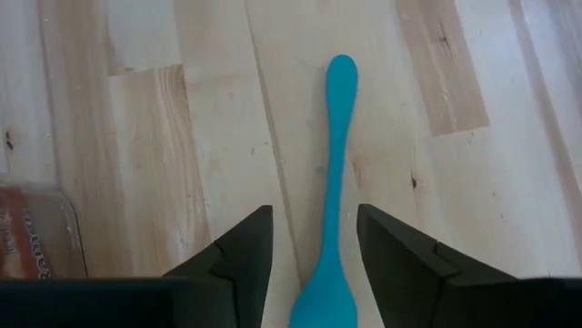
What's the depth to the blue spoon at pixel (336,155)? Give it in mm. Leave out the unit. 166
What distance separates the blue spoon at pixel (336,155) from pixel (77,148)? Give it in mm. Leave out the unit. 148
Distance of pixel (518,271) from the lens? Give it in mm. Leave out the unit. 169
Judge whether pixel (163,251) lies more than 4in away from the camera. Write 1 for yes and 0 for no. 1
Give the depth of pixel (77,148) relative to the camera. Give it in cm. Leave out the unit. 17
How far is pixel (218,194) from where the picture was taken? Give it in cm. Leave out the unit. 17
